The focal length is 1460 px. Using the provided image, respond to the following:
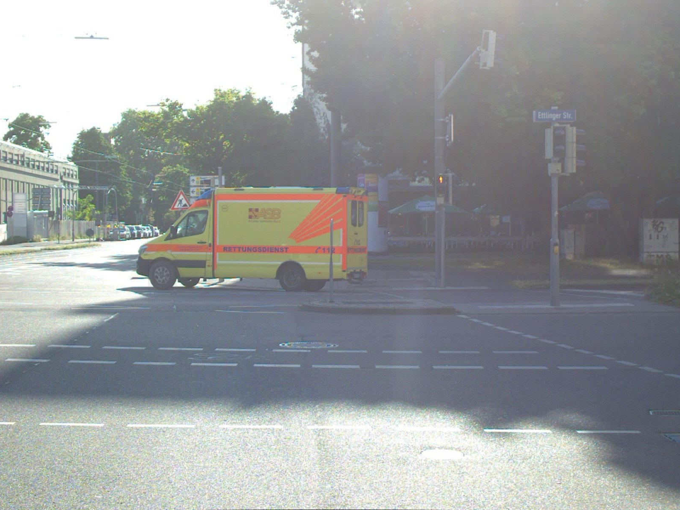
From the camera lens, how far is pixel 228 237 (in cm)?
3854

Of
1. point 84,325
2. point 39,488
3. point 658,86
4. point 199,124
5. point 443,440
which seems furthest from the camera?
point 199,124

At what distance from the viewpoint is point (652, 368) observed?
54.5 feet

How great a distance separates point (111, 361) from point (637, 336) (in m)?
7.76

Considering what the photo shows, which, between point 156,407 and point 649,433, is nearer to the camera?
point 649,433

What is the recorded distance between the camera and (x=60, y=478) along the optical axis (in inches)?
355

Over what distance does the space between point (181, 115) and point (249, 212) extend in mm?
40023

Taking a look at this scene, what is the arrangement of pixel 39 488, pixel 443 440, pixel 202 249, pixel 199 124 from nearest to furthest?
pixel 39 488 < pixel 443 440 < pixel 202 249 < pixel 199 124

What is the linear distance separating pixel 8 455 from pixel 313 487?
2.35m

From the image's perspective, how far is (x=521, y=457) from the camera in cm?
1019

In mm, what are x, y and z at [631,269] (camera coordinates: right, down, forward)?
(9161, 455, 45889)

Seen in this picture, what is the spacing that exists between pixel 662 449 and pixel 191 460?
3566mm

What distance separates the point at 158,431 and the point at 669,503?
422 cm

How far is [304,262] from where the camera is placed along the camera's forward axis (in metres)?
38.0

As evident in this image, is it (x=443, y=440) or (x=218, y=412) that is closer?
(x=443, y=440)

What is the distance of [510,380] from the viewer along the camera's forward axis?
1540 cm

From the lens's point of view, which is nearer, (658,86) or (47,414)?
(47,414)

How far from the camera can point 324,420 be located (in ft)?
39.2

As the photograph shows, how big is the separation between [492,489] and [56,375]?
7220 mm

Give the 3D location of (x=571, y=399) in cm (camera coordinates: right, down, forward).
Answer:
(219, 136, 1384)

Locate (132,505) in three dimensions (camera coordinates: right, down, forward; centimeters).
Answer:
(-117, 141, 824)

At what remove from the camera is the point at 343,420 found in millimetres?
11949

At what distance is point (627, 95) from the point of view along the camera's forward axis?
141 feet
